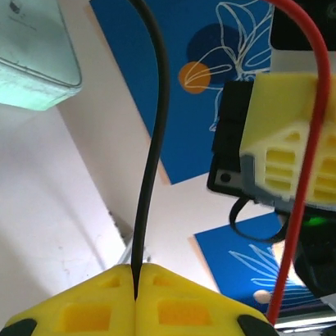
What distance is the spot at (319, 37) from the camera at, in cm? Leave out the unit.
9.8
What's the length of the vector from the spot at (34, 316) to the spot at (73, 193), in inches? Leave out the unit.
21.1
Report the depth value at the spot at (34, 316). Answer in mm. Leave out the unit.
63
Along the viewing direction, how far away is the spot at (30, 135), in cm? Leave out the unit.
51.9
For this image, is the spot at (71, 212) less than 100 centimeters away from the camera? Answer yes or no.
Yes
